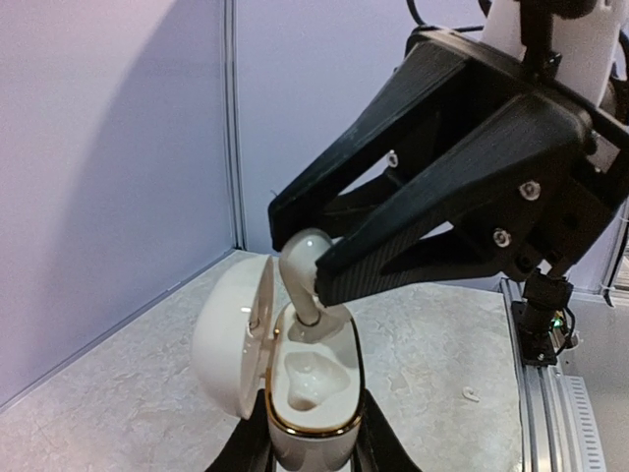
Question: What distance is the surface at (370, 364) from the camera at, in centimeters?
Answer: It's 49.9 centimeters away.

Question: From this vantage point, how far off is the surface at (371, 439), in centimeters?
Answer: Maybe 6.7 centimeters.

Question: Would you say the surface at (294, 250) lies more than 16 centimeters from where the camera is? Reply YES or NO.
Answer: NO

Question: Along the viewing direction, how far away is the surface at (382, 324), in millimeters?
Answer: 596 millimeters, roughly.

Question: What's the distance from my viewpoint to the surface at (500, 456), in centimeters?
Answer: About 30.6 centimeters.

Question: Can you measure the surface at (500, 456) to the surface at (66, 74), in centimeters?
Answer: About 86.0 centimeters apart.

